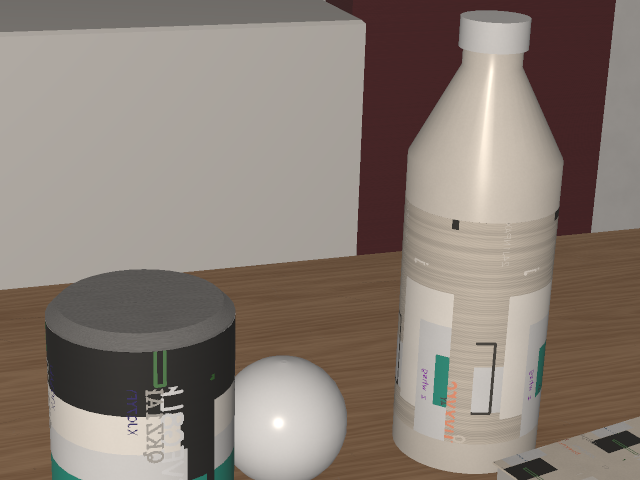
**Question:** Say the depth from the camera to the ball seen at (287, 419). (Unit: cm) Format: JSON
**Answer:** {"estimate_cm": 54.4}

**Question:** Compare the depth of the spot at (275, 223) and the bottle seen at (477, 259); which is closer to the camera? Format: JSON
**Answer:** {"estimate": "bottle seen at (477, 259)"}

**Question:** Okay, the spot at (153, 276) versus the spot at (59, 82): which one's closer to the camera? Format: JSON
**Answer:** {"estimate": "spot at (153, 276)"}

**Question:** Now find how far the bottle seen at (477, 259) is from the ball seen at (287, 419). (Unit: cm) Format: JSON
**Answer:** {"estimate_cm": 10.5}

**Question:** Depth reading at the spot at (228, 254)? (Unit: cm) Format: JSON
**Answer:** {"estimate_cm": 147.6}

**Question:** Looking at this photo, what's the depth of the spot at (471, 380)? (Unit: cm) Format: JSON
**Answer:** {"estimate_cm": 57.3}

